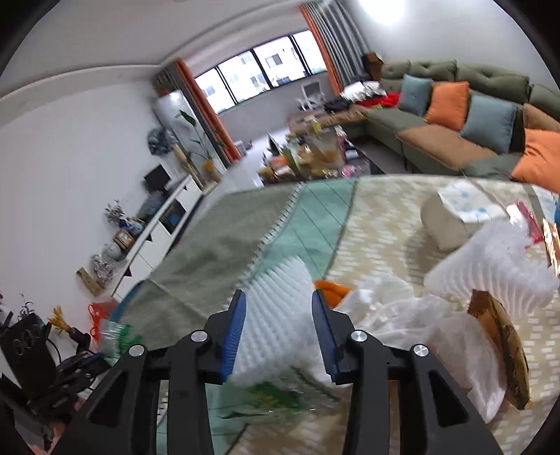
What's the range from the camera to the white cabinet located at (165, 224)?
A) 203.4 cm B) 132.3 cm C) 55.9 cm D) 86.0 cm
A
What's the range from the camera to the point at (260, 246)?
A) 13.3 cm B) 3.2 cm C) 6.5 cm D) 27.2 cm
D
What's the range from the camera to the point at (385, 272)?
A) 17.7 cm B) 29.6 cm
A
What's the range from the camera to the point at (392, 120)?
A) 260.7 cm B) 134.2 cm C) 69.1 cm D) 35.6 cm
B
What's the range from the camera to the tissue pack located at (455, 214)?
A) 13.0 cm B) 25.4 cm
A
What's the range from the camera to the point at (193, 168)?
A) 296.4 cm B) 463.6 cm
A
